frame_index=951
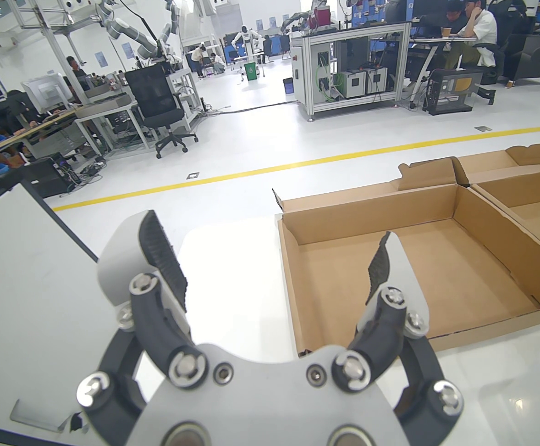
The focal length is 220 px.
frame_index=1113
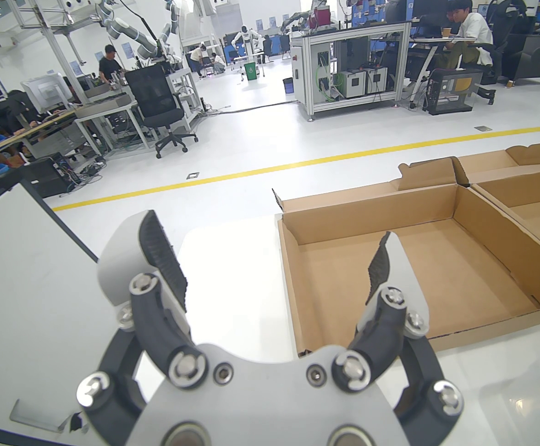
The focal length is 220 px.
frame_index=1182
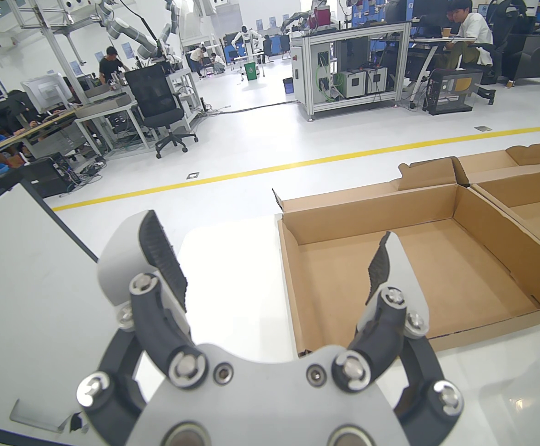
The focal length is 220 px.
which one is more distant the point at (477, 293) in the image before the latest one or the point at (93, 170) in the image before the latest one point at (93, 170) in the image before the latest one
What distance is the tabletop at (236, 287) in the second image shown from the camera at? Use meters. 0.37
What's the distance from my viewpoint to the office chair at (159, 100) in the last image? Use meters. 2.71
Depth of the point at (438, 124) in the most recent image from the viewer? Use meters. 2.26
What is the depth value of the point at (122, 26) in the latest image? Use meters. 2.38
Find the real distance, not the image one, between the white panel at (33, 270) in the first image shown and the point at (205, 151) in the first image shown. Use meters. 2.57
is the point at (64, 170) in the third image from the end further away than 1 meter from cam Yes.
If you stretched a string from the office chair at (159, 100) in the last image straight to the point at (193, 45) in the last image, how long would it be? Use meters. 3.90
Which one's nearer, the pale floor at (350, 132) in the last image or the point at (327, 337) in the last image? point at (327, 337) in the last image
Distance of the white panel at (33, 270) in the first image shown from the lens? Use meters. 0.37
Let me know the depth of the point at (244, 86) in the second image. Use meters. 4.93
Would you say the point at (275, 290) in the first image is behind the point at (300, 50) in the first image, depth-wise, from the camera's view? No.
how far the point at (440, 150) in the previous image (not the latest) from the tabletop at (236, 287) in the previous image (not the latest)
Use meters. 2.30
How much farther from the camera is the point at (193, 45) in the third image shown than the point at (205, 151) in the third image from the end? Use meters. 2.55
